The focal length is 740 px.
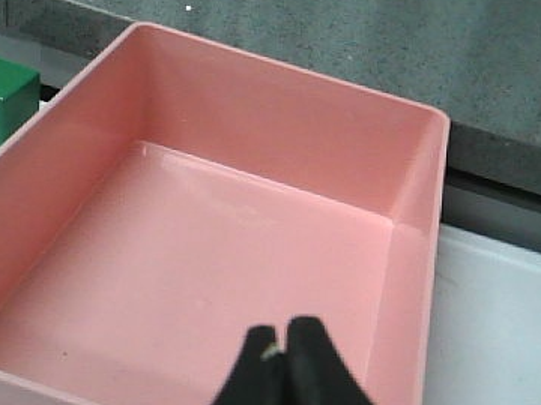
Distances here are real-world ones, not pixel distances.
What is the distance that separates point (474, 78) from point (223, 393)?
55.3 cm

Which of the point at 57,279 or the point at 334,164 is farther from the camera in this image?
the point at 334,164

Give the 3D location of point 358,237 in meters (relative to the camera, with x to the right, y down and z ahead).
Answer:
(0.066, 0.026, 0.551)

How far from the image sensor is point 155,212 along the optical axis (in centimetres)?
52.3

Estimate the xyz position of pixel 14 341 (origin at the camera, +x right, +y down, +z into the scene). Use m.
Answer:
(-0.141, 0.076, 0.415)

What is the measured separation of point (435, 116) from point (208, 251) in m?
0.19

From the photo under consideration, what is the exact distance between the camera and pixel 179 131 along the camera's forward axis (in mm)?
575

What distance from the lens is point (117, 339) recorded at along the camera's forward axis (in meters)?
0.43

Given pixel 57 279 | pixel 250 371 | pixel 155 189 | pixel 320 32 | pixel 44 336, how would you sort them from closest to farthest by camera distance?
pixel 250 371
pixel 44 336
pixel 57 279
pixel 155 189
pixel 320 32

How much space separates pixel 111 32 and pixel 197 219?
16.1 centimetres

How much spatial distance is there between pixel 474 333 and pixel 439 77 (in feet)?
0.68

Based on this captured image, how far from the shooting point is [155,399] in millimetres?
406

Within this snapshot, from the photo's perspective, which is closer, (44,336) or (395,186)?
(44,336)

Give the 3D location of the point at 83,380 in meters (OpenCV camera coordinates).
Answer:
(-0.101, 0.096, 0.405)

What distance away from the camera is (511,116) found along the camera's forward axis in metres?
0.56

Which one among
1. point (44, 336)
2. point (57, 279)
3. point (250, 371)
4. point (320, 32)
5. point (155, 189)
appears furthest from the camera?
point (320, 32)

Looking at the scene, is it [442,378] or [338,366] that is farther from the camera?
[442,378]

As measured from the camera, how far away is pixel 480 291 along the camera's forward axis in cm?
53.9

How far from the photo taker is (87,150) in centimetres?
49.5

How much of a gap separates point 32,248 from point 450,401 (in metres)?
0.27

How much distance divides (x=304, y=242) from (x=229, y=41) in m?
0.16

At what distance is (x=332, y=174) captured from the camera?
0.57 m

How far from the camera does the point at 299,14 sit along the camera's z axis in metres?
0.63
